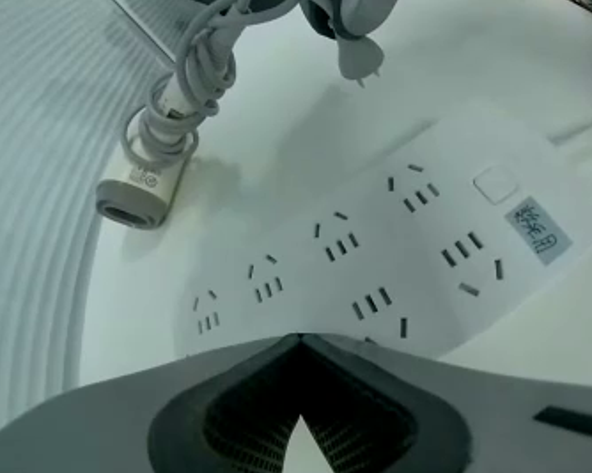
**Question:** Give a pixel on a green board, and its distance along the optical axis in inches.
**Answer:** green board not visible

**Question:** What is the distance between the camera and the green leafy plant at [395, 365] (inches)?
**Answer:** not in frame

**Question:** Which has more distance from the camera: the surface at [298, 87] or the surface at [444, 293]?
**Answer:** surface at [298, 87]

